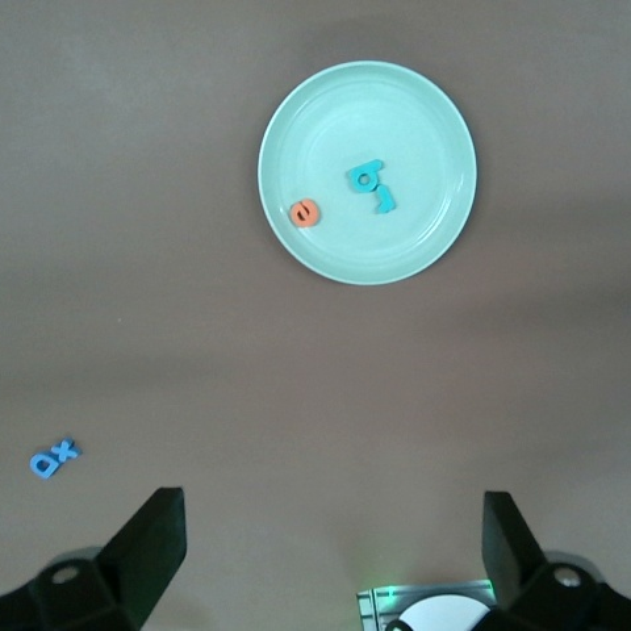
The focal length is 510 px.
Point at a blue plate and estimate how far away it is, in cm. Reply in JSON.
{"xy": [364, 125], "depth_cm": 46.5}
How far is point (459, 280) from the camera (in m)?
0.521
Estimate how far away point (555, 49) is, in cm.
44.4
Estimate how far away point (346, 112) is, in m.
0.461
